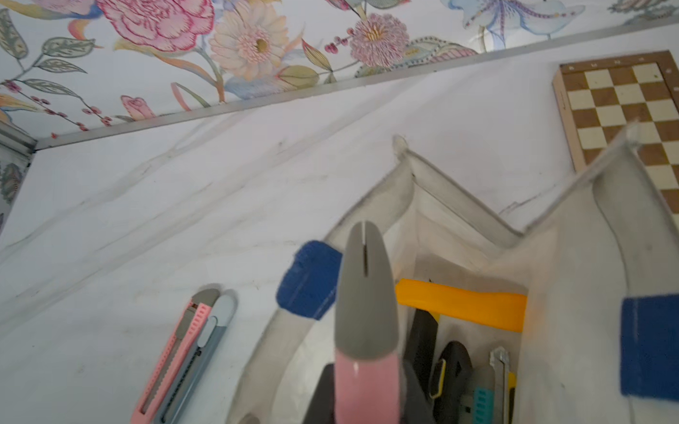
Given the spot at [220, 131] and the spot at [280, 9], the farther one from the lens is the spot at [220, 131].
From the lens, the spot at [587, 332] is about 0.16 m away.
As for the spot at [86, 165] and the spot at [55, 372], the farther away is the spot at [86, 165].
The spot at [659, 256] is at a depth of 0.13 m.
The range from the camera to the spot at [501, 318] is 0.31 m.
